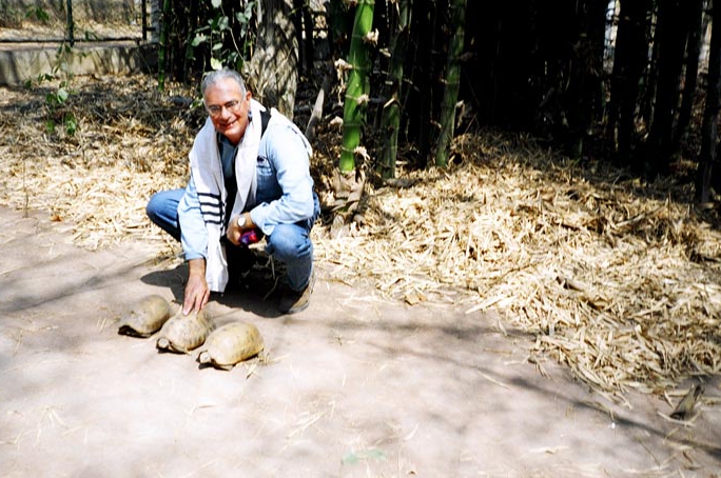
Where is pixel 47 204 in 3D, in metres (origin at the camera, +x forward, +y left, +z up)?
(4.65, 1.98, 0.22)

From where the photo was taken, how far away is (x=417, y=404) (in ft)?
9.60

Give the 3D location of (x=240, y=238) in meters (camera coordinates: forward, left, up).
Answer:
(3.39, 0.55, 0.00)

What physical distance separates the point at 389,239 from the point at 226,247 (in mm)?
1115

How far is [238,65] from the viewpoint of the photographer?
5491mm

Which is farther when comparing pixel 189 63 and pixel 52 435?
pixel 189 63

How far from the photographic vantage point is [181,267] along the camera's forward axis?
13.2 feet

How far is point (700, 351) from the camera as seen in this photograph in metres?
3.41

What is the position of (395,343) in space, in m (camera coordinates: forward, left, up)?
(3.39, -0.16, -0.48)

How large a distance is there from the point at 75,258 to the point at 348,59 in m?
1.88

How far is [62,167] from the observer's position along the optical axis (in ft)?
17.3

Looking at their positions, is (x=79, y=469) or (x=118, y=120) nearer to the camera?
(x=79, y=469)

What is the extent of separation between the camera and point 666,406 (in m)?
3.05

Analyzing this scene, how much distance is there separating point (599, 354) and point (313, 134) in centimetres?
261

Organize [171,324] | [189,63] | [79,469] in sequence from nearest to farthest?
[79,469], [171,324], [189,63]

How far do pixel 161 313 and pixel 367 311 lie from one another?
1.00 m

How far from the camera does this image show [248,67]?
530cm

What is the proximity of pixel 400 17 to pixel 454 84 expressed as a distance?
642 mm

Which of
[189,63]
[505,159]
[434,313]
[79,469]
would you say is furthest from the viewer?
[189,63]

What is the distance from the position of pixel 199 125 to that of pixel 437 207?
2488 millimetres

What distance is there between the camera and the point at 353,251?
4.26 meters

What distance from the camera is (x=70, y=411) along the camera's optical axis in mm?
2700

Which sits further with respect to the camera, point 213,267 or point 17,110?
point 17,110
